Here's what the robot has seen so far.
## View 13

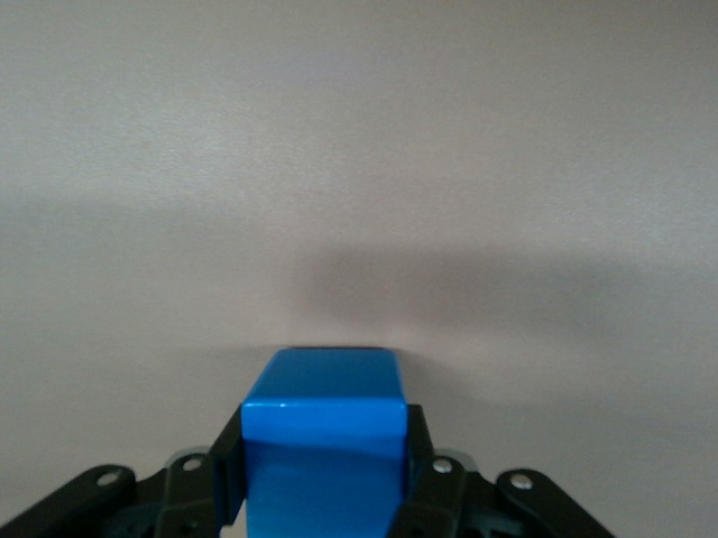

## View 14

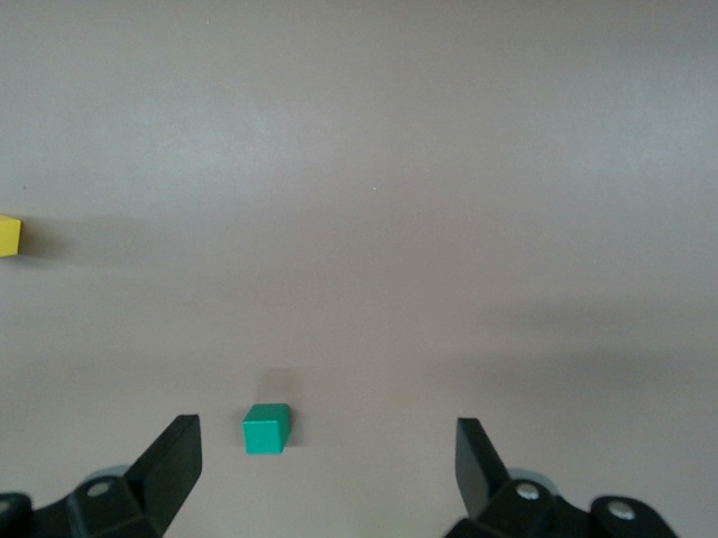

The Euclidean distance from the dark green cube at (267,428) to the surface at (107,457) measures 10.9 inches.
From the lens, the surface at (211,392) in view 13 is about 7.2 inches away.
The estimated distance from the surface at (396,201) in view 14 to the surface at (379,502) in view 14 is 17.1 inches.
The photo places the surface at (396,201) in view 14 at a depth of 21.9 inches.
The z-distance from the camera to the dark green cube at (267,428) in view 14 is 22.3 inches.
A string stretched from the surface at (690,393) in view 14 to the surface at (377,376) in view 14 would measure 16.5 inches.
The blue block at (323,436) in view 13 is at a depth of 5.1 inches.
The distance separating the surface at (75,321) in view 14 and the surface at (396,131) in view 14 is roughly 20.3 inches.
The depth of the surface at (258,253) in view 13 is 6.8 inches.
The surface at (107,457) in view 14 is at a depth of 25.3 inches.
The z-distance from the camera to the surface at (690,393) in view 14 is 22.6 inches.
